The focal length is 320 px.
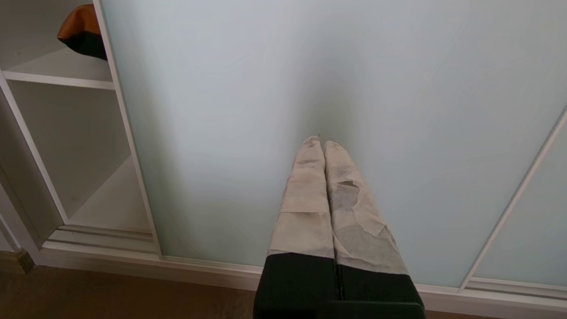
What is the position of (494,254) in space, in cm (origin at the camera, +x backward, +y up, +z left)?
(-75.3, -23.4, -52.4)

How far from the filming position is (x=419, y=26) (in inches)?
19.74

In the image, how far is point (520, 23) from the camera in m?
0.481

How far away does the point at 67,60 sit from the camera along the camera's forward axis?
2.641ft

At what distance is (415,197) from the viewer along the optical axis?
2.240 feet

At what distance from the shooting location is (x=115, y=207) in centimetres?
104.7

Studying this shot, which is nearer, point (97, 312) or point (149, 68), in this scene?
point (149, 68)

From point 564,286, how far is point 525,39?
0.714 m

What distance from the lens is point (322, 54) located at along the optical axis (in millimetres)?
543

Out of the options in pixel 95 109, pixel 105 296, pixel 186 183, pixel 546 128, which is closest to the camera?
pixel 546 128

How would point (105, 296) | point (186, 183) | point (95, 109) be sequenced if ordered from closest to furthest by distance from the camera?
point (186, 183) → point (105, 296) → point (95, 109)

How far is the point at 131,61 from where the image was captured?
59.0 cm

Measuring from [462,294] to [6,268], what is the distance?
129.9 cm

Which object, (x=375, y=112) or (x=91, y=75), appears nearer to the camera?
(x=375, y=112)

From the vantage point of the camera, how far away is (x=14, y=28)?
29.27 inches

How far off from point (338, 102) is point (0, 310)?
1.028 m

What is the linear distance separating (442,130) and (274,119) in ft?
1.056

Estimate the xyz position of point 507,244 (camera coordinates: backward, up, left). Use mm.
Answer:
(-733, -206, -540)

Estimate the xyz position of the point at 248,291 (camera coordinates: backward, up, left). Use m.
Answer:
(-0.900, -0.381, 0.099)

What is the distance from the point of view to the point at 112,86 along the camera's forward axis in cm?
69.8

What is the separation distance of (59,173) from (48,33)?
1.247 feet

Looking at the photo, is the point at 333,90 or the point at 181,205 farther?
the point at 181,205

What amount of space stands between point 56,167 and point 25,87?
0.236m
